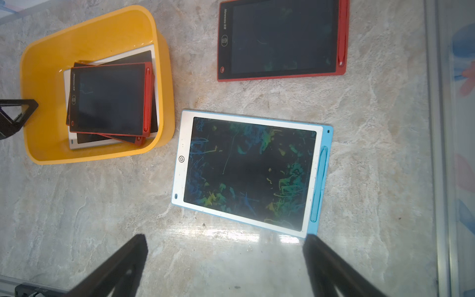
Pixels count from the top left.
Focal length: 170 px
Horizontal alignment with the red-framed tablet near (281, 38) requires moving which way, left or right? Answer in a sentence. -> To line up with the red-framed tablet near (281, 38), the gripper must shift right.
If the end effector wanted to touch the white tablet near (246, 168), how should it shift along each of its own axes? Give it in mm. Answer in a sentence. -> In the gripper frame, the offset from the fingertips to the white tablet near (246, 168) is 32 millimetres right, 85 millimetres down and 205 millimetres forward.
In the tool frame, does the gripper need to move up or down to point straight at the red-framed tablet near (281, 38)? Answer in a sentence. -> In the gripper frame, the vertical direction toward the red-framed tablet near (281, 38) is up.
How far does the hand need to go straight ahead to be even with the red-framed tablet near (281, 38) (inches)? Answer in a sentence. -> To be level with the red-framed tablet near (281, 38), the gripper must still advance 11.2 inches.
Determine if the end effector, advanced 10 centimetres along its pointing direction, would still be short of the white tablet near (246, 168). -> yes
